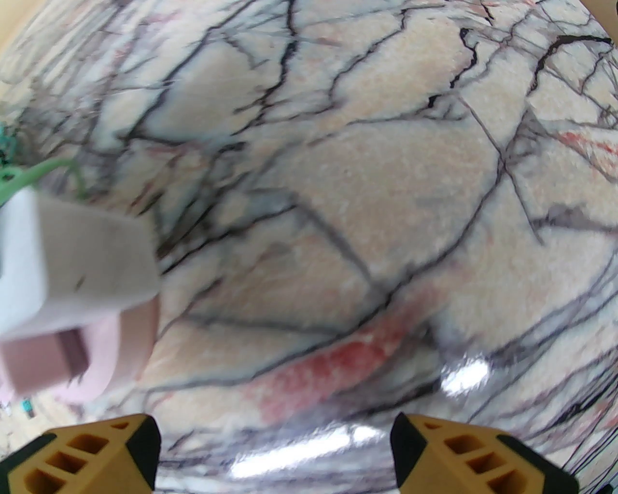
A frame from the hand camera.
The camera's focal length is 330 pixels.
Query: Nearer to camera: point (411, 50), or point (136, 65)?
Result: point (411, 50)
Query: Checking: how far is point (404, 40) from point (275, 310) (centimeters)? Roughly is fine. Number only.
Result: 14
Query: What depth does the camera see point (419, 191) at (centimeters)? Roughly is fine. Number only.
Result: 11
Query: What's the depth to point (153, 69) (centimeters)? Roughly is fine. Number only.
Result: 15
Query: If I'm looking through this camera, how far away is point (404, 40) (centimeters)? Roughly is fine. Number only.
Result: 12
